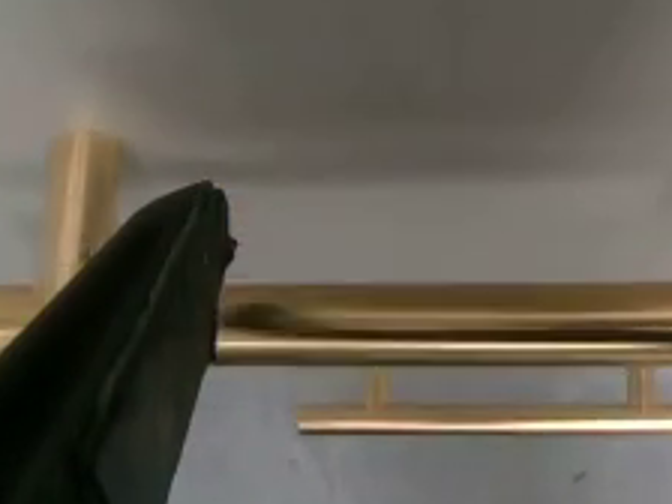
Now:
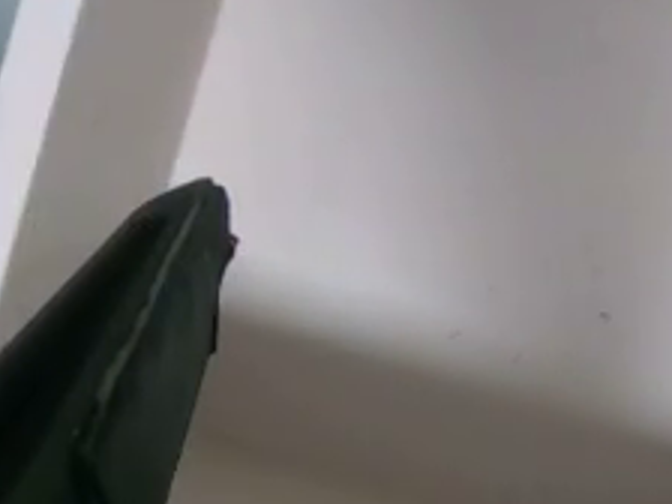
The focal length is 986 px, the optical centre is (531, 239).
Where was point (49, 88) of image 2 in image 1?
out of view
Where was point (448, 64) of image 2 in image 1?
out of view
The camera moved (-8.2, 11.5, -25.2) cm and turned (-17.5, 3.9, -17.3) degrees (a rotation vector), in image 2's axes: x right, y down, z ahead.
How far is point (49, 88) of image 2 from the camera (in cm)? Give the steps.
Same point in image 1: out of view, so can't triangulate
Estimated depth ≈ 28.8 cm
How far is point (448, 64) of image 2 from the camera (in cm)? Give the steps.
Same point in image 1: out of view, so can't triangulate
Estimated depth ≈ 43.5 cm
